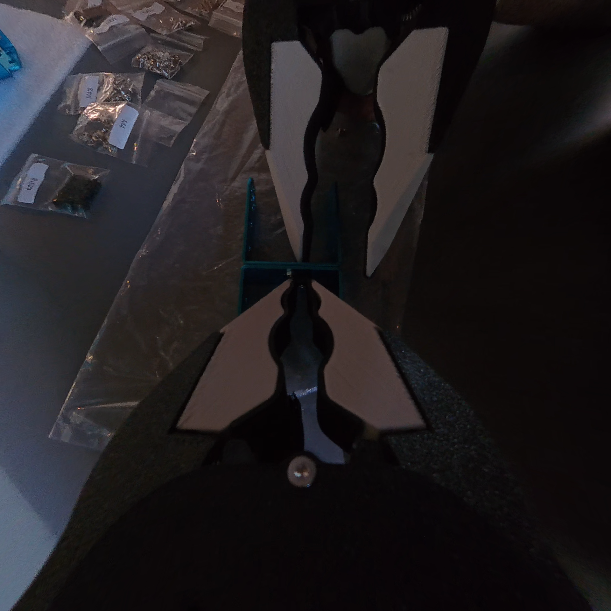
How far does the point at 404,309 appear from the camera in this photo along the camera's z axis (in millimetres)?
165

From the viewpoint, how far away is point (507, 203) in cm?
18.8

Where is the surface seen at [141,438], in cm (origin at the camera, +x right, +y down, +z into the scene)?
(-3.9, 3.2, 6.1)

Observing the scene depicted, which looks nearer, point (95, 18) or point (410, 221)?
point (410, 221)

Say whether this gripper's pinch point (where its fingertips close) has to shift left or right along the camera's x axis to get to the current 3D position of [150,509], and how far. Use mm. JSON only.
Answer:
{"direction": "left", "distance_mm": 28}

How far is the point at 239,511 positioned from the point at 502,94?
32.6cm

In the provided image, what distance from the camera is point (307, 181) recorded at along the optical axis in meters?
0.129

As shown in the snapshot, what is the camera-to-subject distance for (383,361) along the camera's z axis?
0.270ft

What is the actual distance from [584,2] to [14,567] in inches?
21.17

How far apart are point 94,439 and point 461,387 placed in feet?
0.685

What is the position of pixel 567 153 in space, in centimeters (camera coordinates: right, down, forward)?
(20.6, -12.0, 20.2)

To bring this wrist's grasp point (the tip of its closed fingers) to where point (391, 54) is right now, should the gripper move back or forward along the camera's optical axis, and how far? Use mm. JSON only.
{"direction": "back", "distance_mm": 51}

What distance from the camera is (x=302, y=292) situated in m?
0.134

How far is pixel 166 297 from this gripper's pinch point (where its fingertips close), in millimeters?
88

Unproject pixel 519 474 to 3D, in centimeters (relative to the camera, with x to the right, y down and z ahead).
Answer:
(11.9, 9.4, 14.3)

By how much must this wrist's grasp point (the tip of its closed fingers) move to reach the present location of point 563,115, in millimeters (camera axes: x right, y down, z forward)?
(213, -142, 59)

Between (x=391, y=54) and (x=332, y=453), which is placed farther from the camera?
(x=332, y=453)

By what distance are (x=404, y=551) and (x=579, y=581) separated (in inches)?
7.20

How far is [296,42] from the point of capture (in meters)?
0.108

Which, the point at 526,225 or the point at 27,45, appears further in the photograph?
the point at 27,45

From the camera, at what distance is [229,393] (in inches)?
2.83

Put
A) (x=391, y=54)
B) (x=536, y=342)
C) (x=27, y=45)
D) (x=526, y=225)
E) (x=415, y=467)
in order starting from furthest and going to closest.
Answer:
(x=27, y=45)
(x=526, y=225)
(x=536, y=342)
(x=391, y=54)
(x=415, y=467)

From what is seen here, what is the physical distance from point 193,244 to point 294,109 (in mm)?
100

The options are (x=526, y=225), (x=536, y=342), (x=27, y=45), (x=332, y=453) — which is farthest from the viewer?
(x=27, y=45)

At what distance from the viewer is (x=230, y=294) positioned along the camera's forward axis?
0.162 meters

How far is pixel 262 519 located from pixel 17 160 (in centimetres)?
27.3

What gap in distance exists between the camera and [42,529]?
12.7cm
